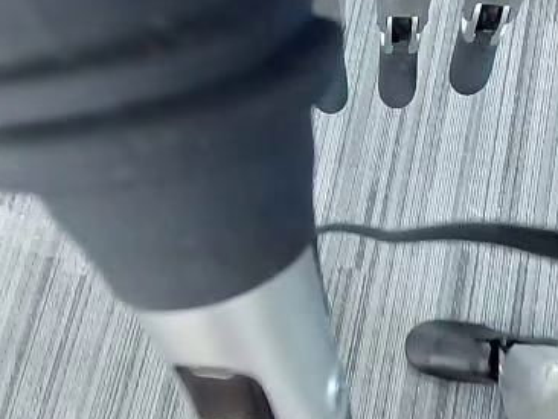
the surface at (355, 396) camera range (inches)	22.2
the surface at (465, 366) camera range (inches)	19.5
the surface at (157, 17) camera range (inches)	1.6
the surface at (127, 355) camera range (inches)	27.3
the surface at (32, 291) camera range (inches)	30.7
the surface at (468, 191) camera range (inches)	22.4
